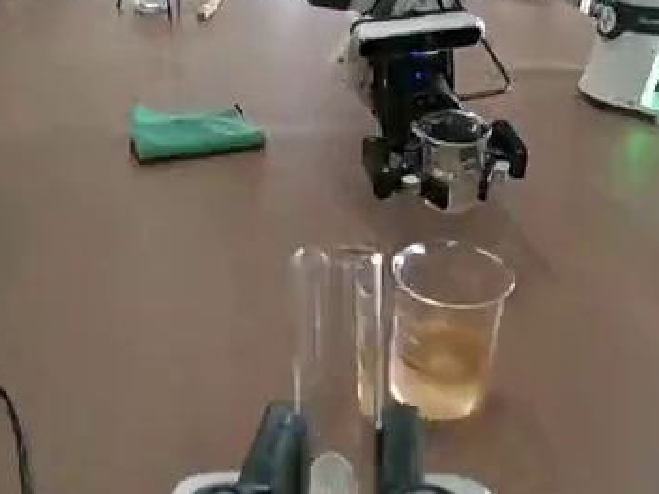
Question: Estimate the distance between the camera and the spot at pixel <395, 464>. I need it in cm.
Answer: 12.4cm

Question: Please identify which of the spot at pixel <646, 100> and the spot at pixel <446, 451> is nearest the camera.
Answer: the spot at pixel <446, 451>

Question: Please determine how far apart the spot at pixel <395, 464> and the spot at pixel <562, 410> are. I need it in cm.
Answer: 40.7cm

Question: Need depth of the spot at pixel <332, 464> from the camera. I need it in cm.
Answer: 14.5cm

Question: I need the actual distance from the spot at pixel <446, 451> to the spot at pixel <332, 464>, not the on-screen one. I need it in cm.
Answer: 33.9cm

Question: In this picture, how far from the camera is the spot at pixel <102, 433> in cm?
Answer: 47.0cm

